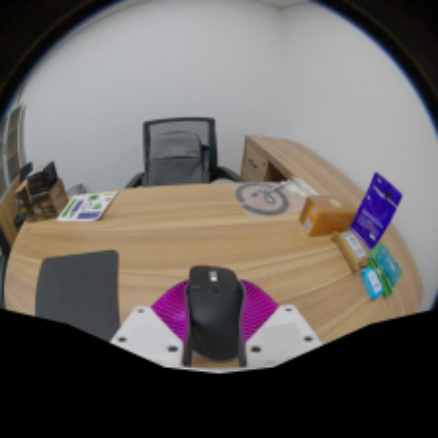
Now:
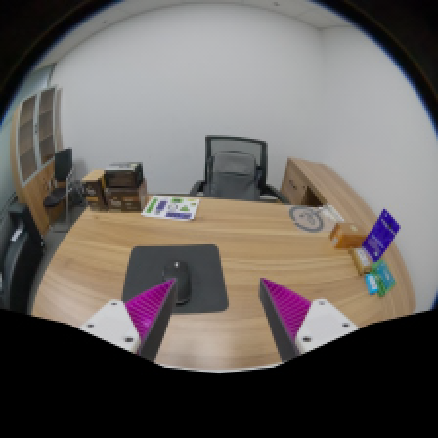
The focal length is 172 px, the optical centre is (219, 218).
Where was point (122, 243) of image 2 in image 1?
[37, 255]
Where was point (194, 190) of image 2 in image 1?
[131, 184]
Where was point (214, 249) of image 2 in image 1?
[114, 256]
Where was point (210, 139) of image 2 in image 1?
[148, 125]
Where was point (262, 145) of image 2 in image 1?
[210, 122]
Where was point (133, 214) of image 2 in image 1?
[52, 220]
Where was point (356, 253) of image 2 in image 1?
[345, 239]
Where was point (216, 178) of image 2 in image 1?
[153, 166]
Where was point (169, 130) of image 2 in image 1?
[116, 125]
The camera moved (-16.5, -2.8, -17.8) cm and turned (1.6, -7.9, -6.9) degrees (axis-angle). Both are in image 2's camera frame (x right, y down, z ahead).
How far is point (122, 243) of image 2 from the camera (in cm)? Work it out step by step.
Same point in image 1: (37, 255)
Lens distortion: too large to triangulate
Estimated depth ≈ 47.0 cm
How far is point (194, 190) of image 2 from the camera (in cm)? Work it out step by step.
Same point in image 1: (131, 184)
Lens distortion: too large to triangulate
Estimated depth ≈ 101.4 cm
